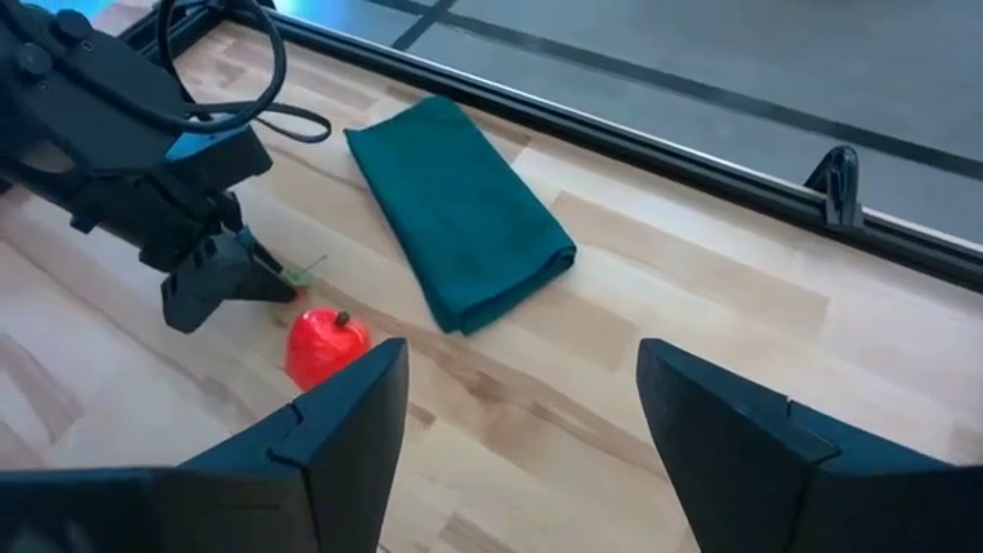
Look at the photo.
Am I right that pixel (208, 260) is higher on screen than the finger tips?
yes
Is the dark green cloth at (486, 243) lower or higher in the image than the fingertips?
higher
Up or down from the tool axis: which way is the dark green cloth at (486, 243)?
down
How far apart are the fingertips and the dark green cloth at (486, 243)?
30.3 cm
